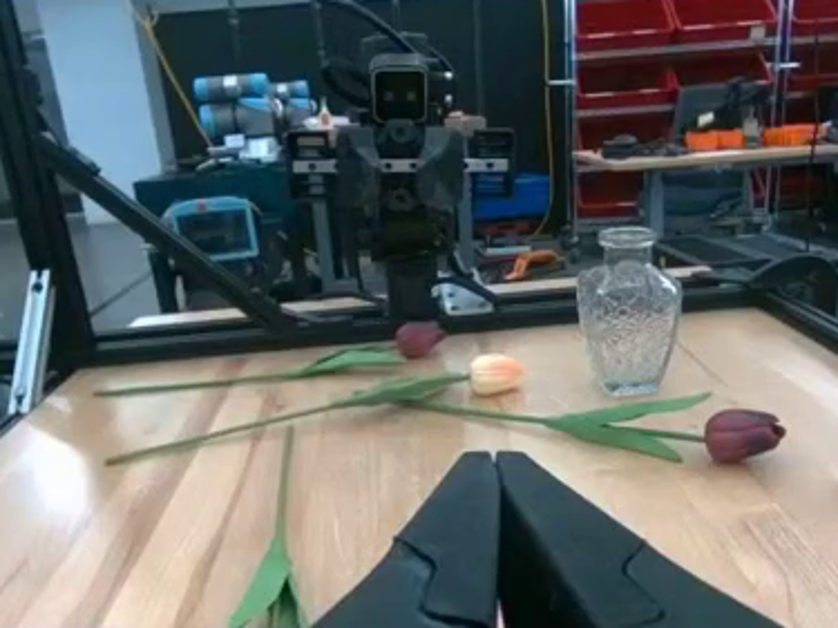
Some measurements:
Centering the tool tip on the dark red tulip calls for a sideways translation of 18.7 cm to the right.
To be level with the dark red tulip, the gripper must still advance 31.2 cm.
